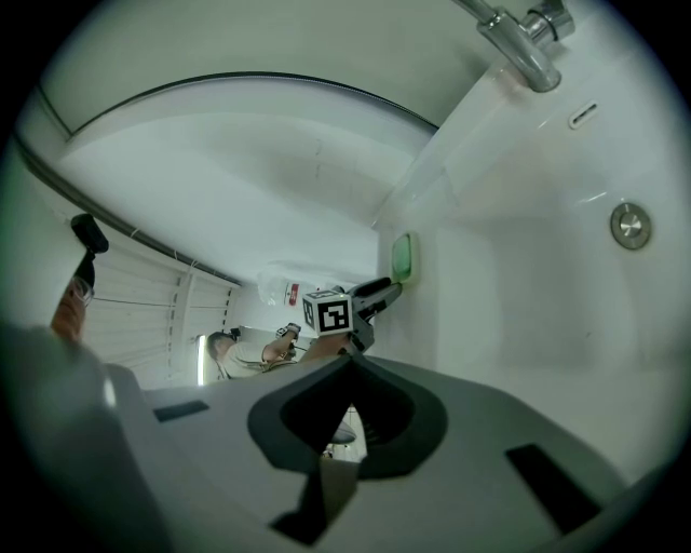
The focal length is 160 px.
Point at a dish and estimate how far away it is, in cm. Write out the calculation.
Pixel: (401, 258)
Edges: (404, 233), (404, 284)
Size in pixels = 284 - 233 = 51 px
True size: about 11.7 cm
Depth = focal length * true size / size in pixels = 160 * 11.7 / 51 = 36.7 cm
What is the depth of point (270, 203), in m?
0.473
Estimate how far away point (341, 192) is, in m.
0.405
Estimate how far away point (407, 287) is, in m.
0.347
